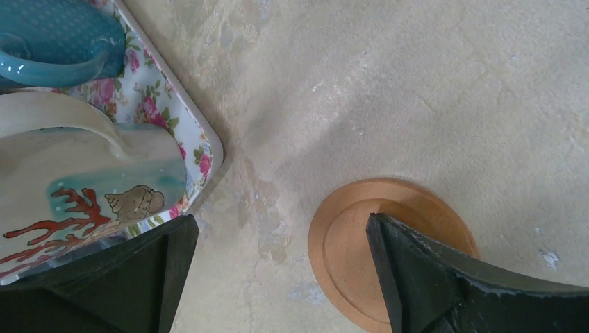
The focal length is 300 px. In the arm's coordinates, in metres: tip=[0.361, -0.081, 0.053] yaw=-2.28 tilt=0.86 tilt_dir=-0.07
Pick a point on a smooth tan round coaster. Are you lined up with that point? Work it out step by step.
Smooth tan round coaster: at (354, 235)
Spot straight below the gripper: (320, 202)
Gap right in the picture ≈ 0.025 m
Gap up in the picture ≈ -0.013 m
Picture right, in the arm's axes = (cos(yaw), sin(yaw)) = (cos(-2.28), sin(-2.28)) = (-0.651, -0.759)
Picture up, in the arm's axes = (-sin(yaw), cos(yaw)) = (0.759, -0.651)
Move = gap right × picture right + gap up × picture up = 0.025 × (-0.651, -0.759) + (-0.013) × (0.759, -0.651) = (-0.026, -0.011) m
Goal = tip + move = (0.361, -0.081) + (-0.026, -0.011) = (0.335, -0.092) m
Length of the move = √((-0.026)² + (-0.011)²) = 0.028 m
Lined up (within 0.02 m)? 0.028 ≥ 0.02, so no
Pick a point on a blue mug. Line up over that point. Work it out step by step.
Blue mug: at (55, 35)
Spot straight below the gripper: (320, 202)
Gap right in the picture ≈ -0.167 m
Gap up in the picture ≈ 0.103 m
Picture right, in the arm's axes = (cos(yaw), sin(yaw)) = (cos(-2.28), sin(-2.28)) = (-0.651, -0.759)
Picture up, in the arm's axes = (-sin(yaw), cos(yaw)) = (0.759, -0.651)
Move = gap right × picture right + gap up × picture up = -0.167 × (-0.651, -0.759) + 0.103 × (0.759, -0.651) = (0.187, 0.060) m
Goal = tip + move = (0.361, -0.081) + (0.187, 0.060) = (0.548, -0.021) m
Length of the move = √(0.187² + 0.060²) = 0.196 m
Lined up before moving (within 0.02 m)? 0.196 ≥ 0.02, so no
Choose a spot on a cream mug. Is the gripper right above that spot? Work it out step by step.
Cream mug: at (83, 173)
Spot straight below the gripper: (320, 202)
Gap right in the picture ≈ -0.110 m
Gap up in the picture ≈ 0.018 m
Picture right, in the arm's axes = (cos(yaw), sin(yaw)) = (cos(-2.28), sin(-2.28)) = (-0.651, -0.759)
Picture up, in the arm's axes = (-sin(yaw), cos(yaw)) = (0.759, -0.651)
Move = gap right × picture right + gap up × picture up = -0.110 × (-0.651, -0.759) + 0.018 × (0.759, -0.651) = (0.085, 0.072) m
Goal = tip + move = (0.361, -0.081) + (0.085, 0.072) = (0.446, -0.009) m
Length of the move = √(0.085² + 0.072²) = 0.111 m
Lined up (within 0.02 m)? 0.111 ≥ 0.02, so no
